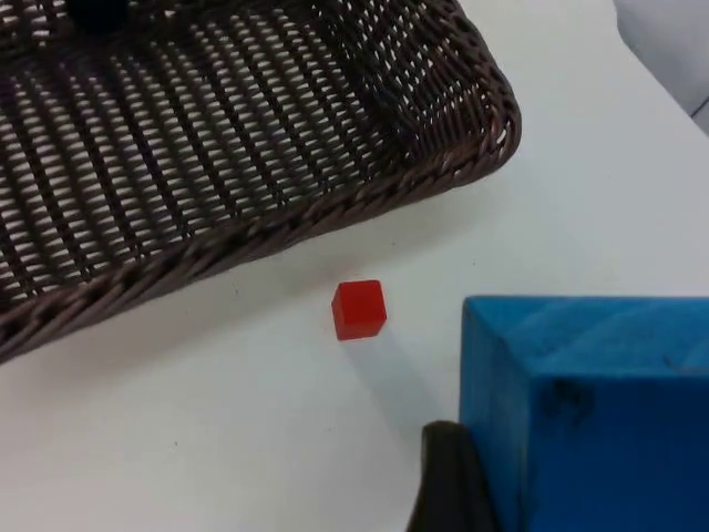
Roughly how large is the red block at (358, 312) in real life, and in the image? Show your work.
Actual span ~ 3.7 cm
Edge pixels: (355, 282), (362, 337)
Apparent span = sqrt((362 - 355)**2 + (337 - 282)**2) = 55 px
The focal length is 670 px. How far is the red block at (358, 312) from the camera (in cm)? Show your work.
Distance = focal length * actual span / apparent span = 670 * 3.7 / 55 = 45.1 cm
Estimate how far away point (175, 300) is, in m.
0.432
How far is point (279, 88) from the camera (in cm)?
51.2
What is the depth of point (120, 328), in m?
0.417
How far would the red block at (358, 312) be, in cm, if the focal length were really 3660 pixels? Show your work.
Distance = focal length * actual span / apparent span = 3660 * 3.7 / 55 = 246.2 cm
